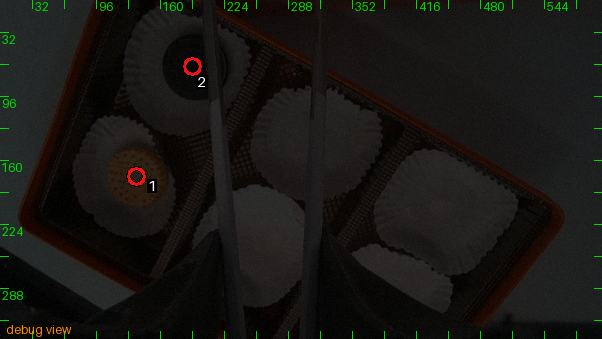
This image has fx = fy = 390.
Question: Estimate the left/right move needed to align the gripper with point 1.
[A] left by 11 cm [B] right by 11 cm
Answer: [A] left by 11 cm

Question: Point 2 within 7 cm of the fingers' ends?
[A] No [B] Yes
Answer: [A] No

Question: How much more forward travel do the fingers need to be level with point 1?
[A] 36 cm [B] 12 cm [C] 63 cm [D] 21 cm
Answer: [B] 12 cm

